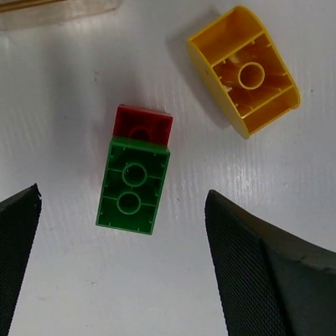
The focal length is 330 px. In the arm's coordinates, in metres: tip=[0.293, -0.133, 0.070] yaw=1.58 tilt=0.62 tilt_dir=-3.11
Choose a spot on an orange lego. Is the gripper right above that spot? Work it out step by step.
Orange lego: at (244, 71)
Going straight down, the gripper lands at: (123, 178)
Error right in the picture ~ 0.061 m
Error up in the picture ~ 0.055 m
Picture right, in the arm's axes = (cos(yaw), sin(yaw)) = (cos(1.58), sin(1.58)) = (-0.009, 1.000)
Picture up, in the arm's axes = (-sin(yaw), cos(yaw)) = (-1.000, -0.009)
Move = error right * picture right + error up * picture up = 0.061 * (-0.009, 1.000) + 0.055 * (-1.000, -0.009) = (-0.056, 0.061) m
Goal = tip + move = (0.293, -0.133) + (-0.056, 0.061) = (0.237, -0.072) m
Distance to move = sqrt((-0.056)**2 + 0.061**2) = 0.083 m
Lined up (within 0.02 m)? 0.083 >= 0.02, so no
